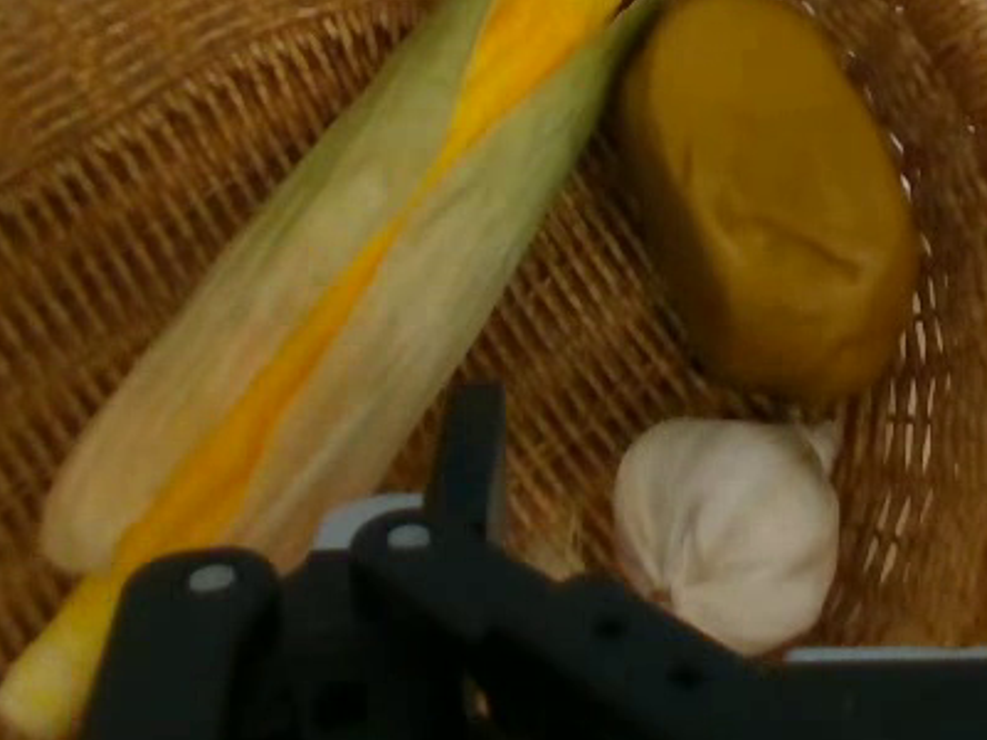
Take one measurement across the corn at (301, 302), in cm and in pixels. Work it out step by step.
Physical size ≈ 5.0 cm
Edge pixels: (232, 247), (428, 402)
Size in pixels = √((428 - 232)² + (402 - 247)²) = 250 px
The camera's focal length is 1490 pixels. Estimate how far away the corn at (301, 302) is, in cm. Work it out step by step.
Distance from the camera = focal length · physical size / size in pixels = 1490 · 5.0 / 250 = 29.8 cm
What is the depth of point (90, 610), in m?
0.280
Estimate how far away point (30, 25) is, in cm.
33.9
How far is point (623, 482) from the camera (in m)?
0.301
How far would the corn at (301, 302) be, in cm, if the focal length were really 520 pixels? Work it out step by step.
Distance from the camera = focal length · physical size / size in pixels = 520 · 5.0 / 250 = 10.4 cm
